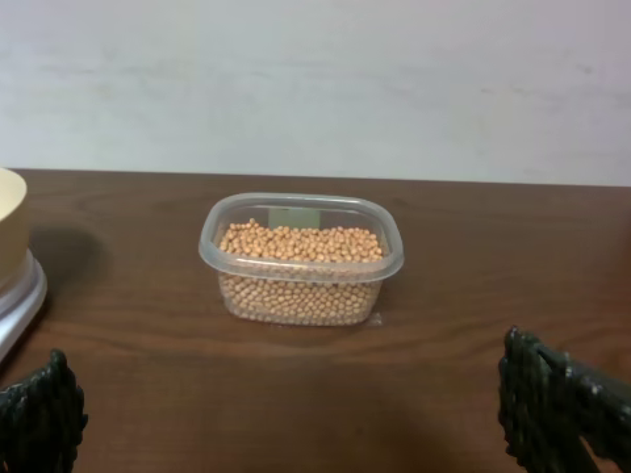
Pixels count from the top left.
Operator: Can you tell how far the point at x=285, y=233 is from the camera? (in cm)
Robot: 38.3 cm
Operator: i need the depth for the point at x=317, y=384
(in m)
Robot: 0.305 m
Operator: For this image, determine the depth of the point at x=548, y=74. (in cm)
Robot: 57.4 cm
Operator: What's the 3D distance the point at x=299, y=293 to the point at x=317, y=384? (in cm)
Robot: 6.6 cm
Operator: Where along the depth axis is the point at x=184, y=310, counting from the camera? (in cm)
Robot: 35.8 cm
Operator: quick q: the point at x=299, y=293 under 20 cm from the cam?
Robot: no
